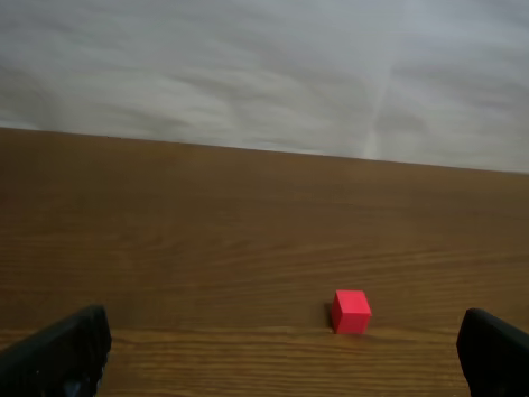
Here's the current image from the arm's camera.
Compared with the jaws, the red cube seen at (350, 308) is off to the right.
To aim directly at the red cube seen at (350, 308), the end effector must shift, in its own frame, down.
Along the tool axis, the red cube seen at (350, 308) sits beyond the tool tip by 16.9 centimetres.
